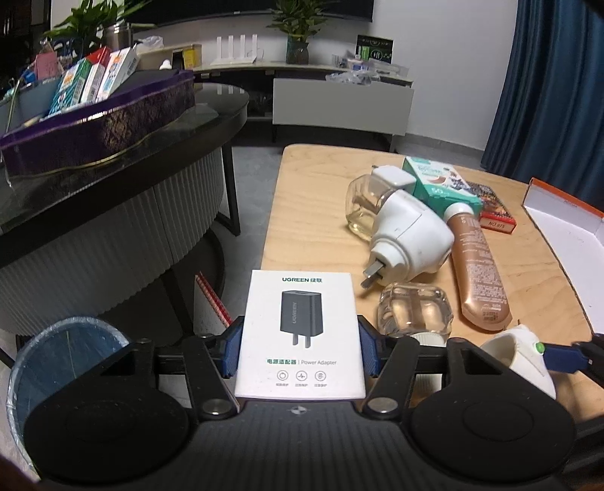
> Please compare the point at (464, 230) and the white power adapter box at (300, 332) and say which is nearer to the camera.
white power adapter box at (300, 332)
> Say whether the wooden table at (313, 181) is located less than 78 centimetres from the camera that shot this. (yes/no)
Yes
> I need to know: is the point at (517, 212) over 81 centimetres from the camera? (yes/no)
No
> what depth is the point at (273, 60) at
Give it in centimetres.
122.7
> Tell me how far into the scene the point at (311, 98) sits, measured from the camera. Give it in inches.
40.5
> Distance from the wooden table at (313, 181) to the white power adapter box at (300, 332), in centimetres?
25.9
